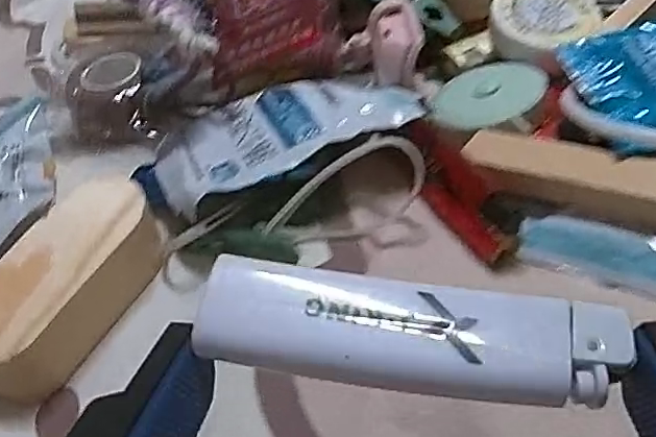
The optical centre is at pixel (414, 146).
[request] Suppose the camera sits at the origin with axes x right, y down, z forward. Where, in mm, is the white lighter?
[reply] (0, 27, 102)
